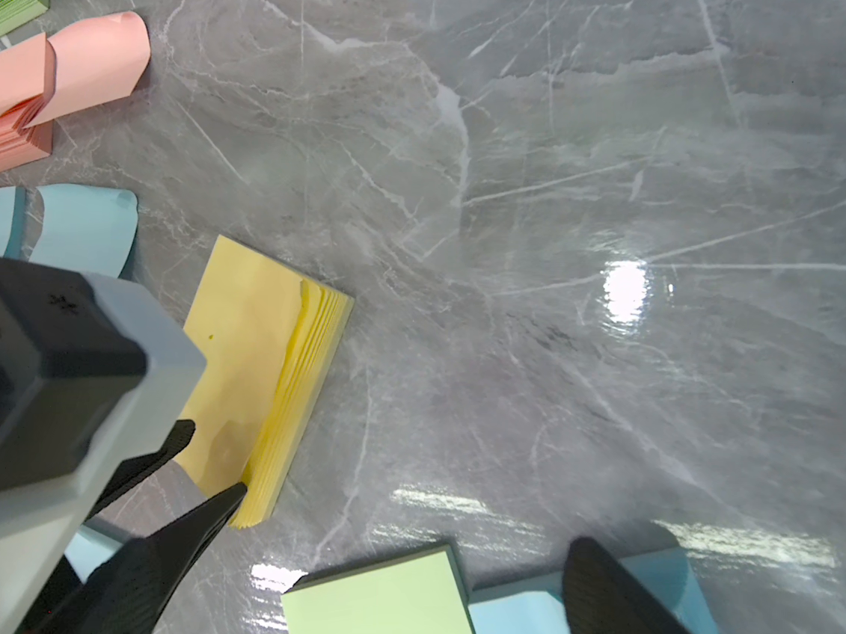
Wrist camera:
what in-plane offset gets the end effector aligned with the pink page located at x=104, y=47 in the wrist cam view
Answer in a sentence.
Lining the jaws up with the pink page located at x=104, y=47 requires a translation of 157 mm left and 68 mm up.
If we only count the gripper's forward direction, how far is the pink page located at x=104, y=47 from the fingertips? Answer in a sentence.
The forward offset of the pink page located at x=104, y=47 from the gripper's fingertips along the tool axis is 264 mm.
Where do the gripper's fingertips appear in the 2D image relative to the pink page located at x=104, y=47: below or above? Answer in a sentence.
In the 2D image, the gripper's fingertips are below the pink page located at x=104, y=47.
